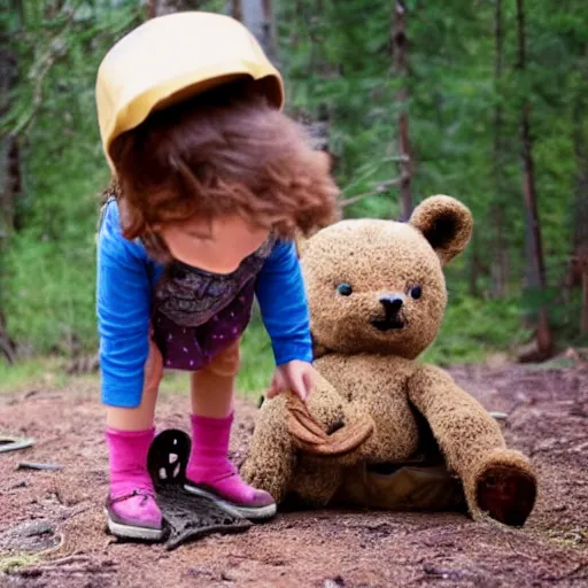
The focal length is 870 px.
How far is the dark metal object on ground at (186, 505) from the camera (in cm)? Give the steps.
Endpoints: (169, 428), (198, 537)
Physical size ≈ 29.5 cm
Size in the image = √((198 - 169)² + (537 - 428)²) = 113 px
Distance = focal length · physical size / size in the image = 870 · 29.5 / 113 = 227.1 cm
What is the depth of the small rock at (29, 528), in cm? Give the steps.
Endpoints: (11, 532), (53, 525)
Physical size ≈ 10.9 cm
Size in the image = √((53 - 11)² + (532 - 525)²) = 43 px
Distance = focal length · physical size / size in the image = 870 · 10.9 / 43 = 220.5 cm
